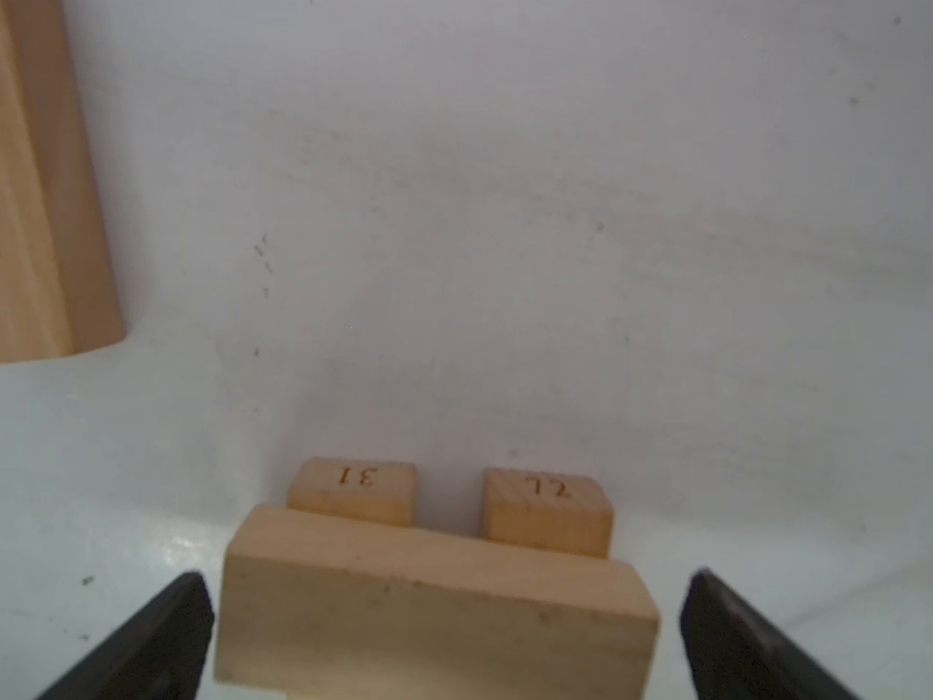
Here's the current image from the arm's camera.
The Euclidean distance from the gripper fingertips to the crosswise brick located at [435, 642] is 0.4 in.
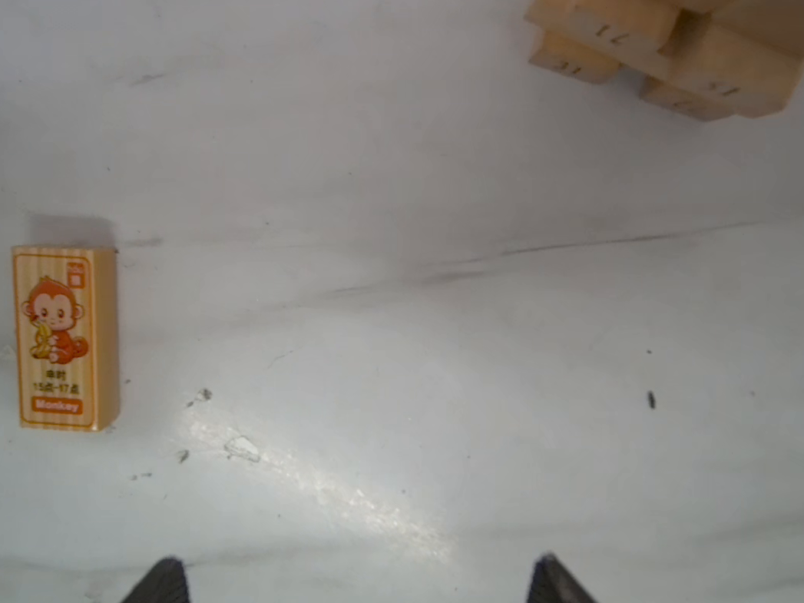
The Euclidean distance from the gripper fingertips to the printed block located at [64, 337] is 5.2 in.
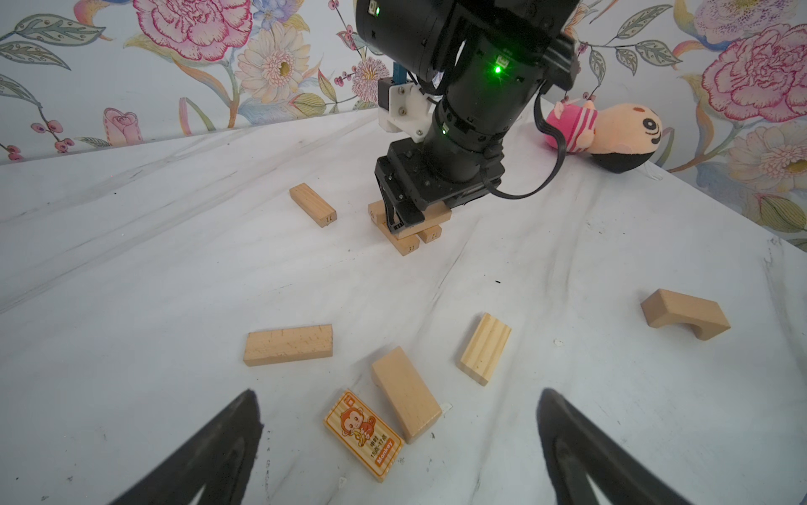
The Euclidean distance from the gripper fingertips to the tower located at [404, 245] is 10.0 in.
